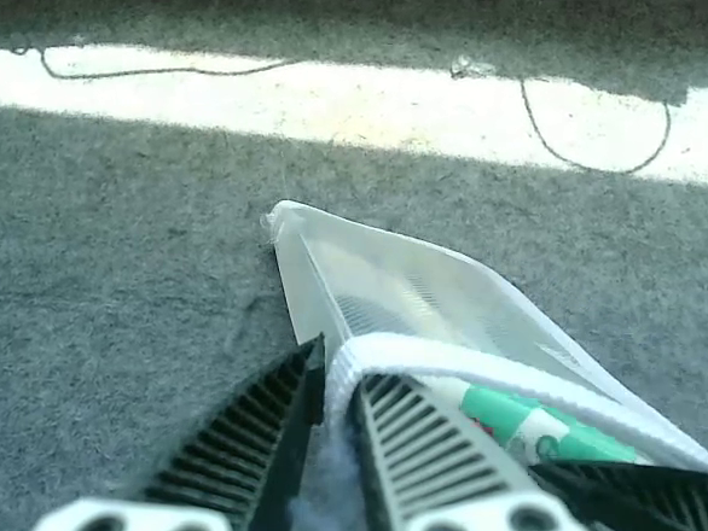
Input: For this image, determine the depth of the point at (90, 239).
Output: 0.310 metres.
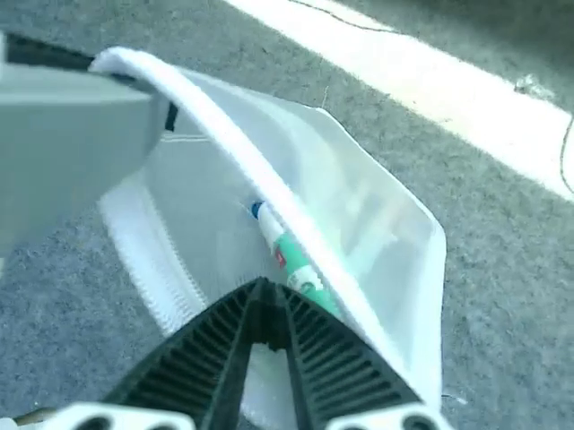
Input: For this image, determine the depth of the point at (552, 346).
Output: 0.242 metres.
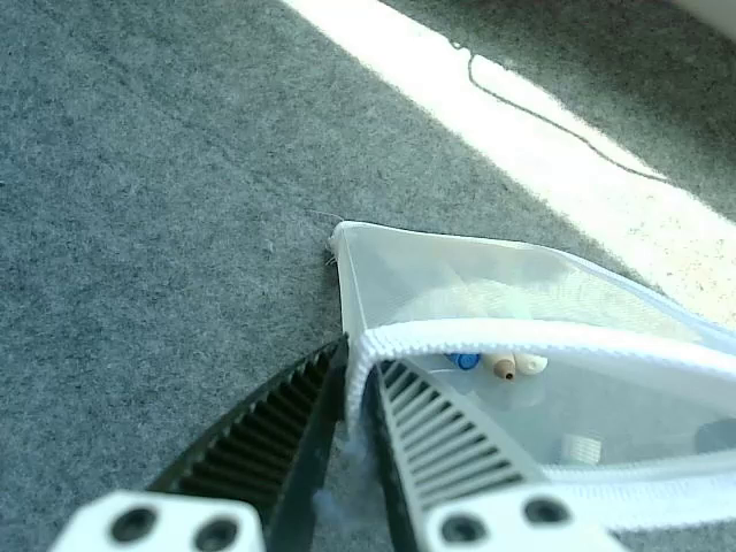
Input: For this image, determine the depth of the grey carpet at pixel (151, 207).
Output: 0.308 metres.
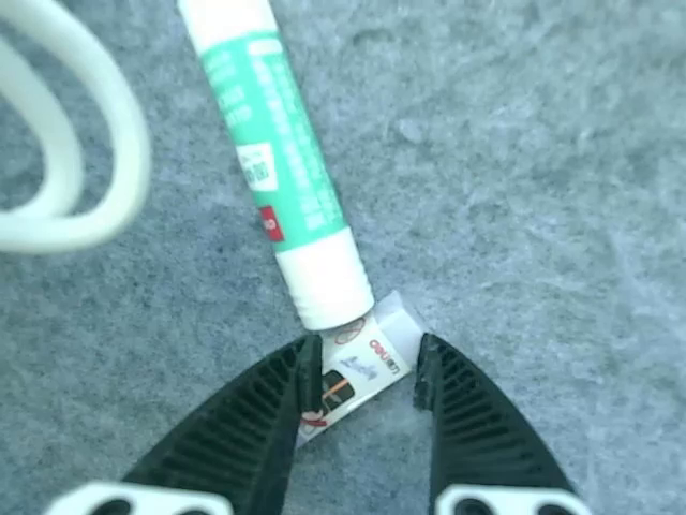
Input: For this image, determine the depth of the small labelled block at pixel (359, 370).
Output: 0.132 metres.
